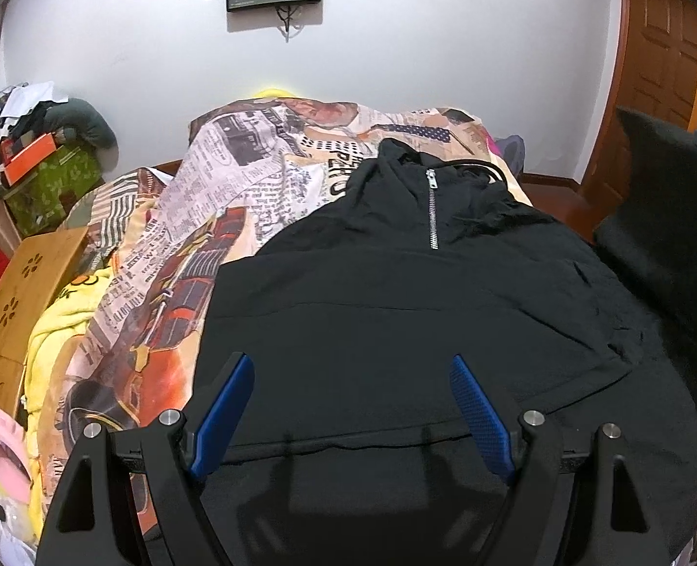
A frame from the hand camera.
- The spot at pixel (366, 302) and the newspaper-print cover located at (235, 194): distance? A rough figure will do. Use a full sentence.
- The distance from the spot at pixel (366, 302) to the newspaper-print cover located at (235, 194) is 32 centimeters.
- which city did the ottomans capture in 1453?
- they captured constantinople, which is now istanbul.
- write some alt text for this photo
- a robot gripper facing a black zip-neck top spread out in a bedroom-like space.
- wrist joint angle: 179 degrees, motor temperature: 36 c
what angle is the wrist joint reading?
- 179 degrees
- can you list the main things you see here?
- black top, printed cover, wooden door, yellow cloth, gripper fingers
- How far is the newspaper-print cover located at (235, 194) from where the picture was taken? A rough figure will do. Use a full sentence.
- Along the camera's viewing axis, the newspaper-print cover located at (235, 194) is 45 centimeters out.
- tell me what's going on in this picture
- a dark garment is laid out flat in a room with pale walls, with a two-fingered gripper in front of it. a colourful printed cover lies behind it, and there's a pile of assorted stuff off to the left.
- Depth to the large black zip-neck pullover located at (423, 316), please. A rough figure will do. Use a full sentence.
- Measured from the camera, the large black zip-neck pullover located at (423, 316) is 26 centimeters away.
